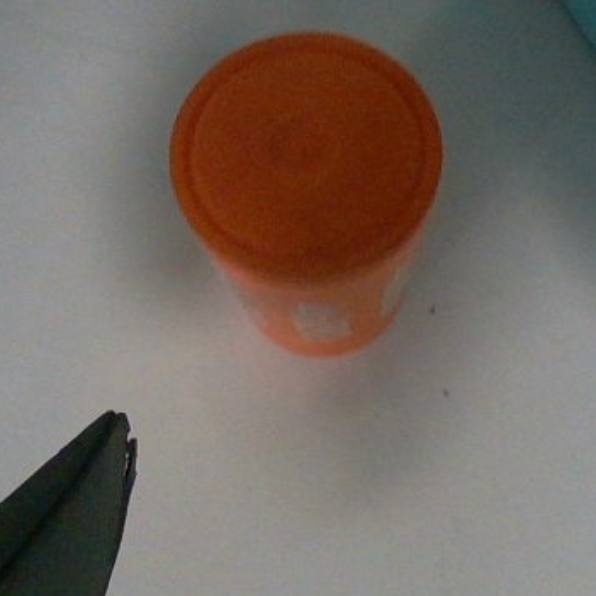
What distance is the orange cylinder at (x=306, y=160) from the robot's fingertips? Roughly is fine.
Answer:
5 centimeters
